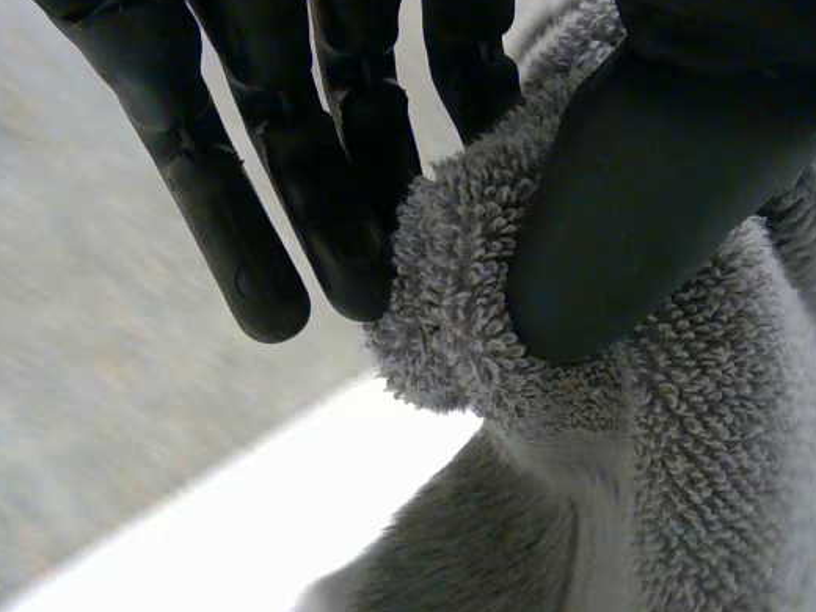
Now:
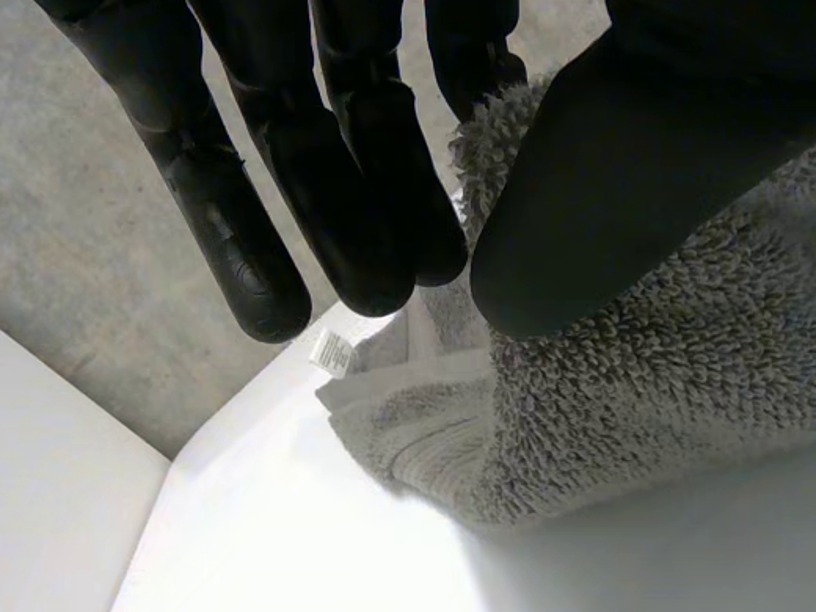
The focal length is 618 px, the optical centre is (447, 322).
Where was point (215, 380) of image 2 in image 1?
[44, 548]
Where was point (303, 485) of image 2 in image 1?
out of view
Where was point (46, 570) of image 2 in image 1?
out of view
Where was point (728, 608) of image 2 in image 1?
out of view
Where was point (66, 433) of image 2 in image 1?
out of view
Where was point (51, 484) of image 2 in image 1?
out of view
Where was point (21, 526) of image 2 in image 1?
out of view
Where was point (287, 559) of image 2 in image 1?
out of view
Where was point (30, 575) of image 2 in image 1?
out of view
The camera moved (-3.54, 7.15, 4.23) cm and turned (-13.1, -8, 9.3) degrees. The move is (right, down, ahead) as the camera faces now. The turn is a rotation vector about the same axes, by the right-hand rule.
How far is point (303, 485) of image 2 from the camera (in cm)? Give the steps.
In image 1: out of view, so can't triangulate
Estimated depth ≈ 37.4 cm
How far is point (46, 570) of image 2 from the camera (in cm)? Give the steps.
In image 1: out of view, so can't triangulate
Estimated depth ≈ 44.7 cm
